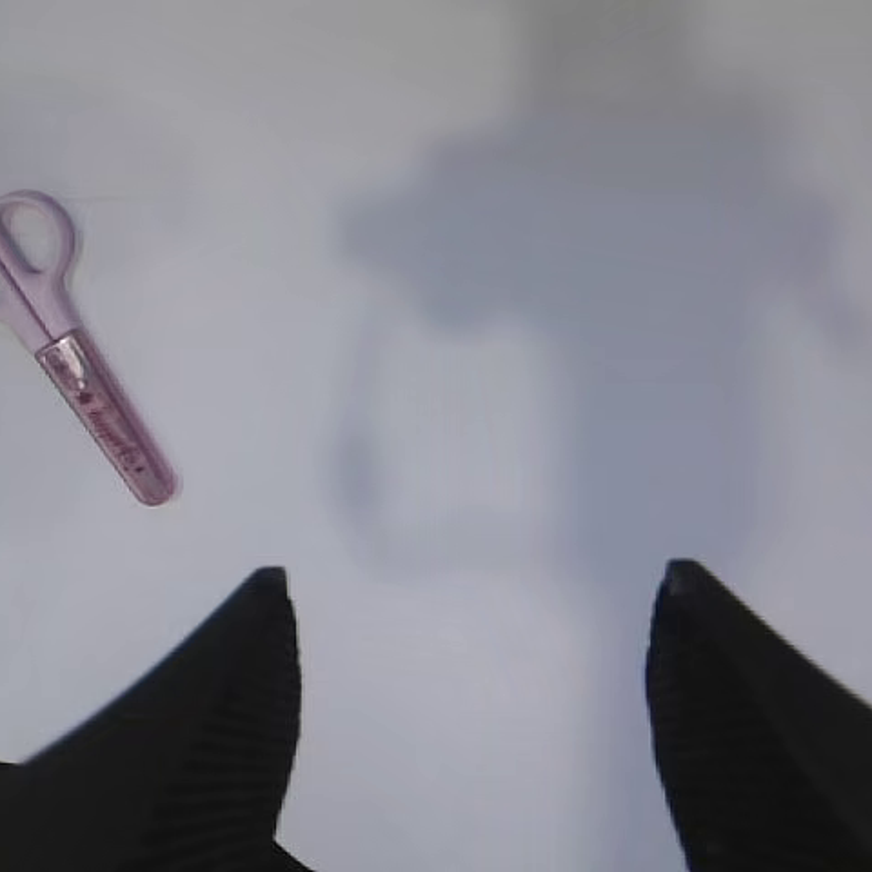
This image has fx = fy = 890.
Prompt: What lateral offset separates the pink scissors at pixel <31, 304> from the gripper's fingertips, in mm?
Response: 153 left

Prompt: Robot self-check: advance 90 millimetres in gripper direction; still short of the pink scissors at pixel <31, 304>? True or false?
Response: true

